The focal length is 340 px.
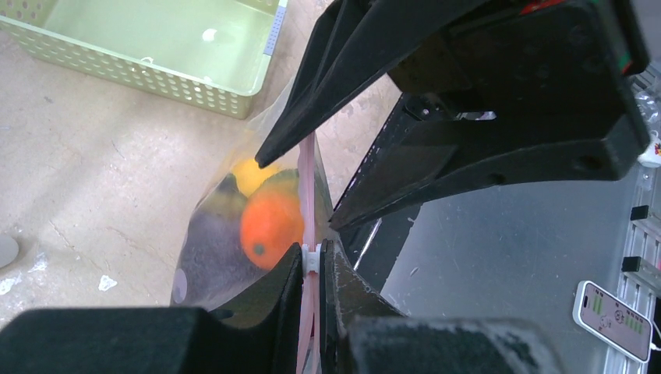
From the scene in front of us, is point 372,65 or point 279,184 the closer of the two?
point 372,65

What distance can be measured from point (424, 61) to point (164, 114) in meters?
0.398

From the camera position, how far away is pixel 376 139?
52.4cm

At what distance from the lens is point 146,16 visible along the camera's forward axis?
46.3cm

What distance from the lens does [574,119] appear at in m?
0.111

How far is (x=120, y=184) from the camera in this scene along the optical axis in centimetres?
40.1

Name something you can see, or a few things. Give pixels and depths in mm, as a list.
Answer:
- food (269, 222): 209 mm

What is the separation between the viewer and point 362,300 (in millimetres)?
82

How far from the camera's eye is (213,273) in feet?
0.755

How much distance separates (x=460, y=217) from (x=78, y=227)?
511 millimetres

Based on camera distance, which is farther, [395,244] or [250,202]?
[395,244]

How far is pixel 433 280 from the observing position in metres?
0.485

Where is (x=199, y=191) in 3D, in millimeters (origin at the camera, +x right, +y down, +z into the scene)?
(-174, 2, 426)

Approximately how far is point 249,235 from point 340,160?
11.78 inches

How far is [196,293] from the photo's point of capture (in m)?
0.239

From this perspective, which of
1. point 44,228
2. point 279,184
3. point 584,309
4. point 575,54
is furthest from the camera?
point 584,309

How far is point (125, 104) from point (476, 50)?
44.8 cm

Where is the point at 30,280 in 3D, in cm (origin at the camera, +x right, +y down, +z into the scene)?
(-32.4, 9.6, 35.1)
